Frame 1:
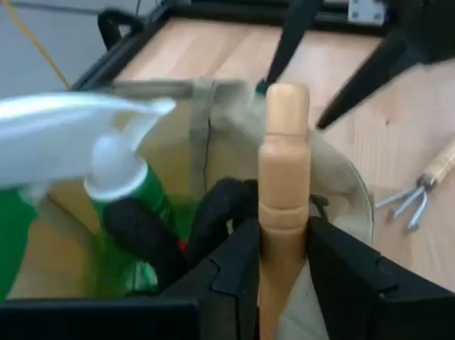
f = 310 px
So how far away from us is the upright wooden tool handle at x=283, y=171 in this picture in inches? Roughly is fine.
4 inches

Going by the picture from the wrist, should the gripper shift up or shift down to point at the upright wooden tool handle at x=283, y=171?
up

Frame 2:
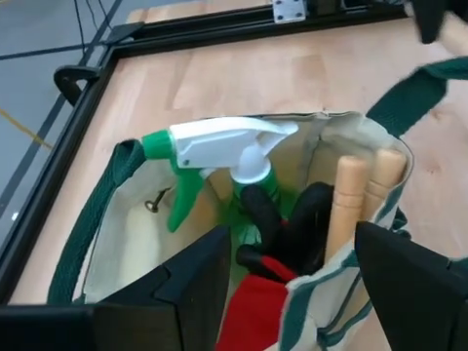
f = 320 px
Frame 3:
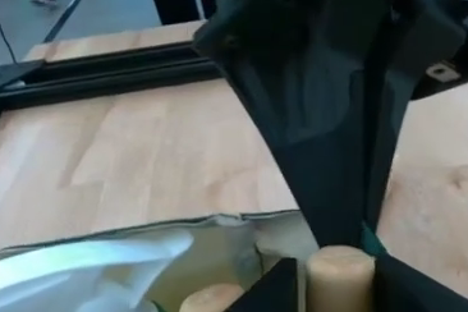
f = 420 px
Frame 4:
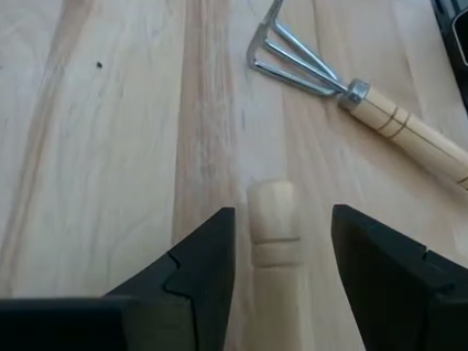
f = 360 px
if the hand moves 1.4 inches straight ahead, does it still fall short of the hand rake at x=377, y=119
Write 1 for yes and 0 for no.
1

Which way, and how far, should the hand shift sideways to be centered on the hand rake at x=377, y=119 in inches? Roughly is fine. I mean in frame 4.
2 inches right

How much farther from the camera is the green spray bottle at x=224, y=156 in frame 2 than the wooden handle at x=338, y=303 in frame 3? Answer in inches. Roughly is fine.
3 inches

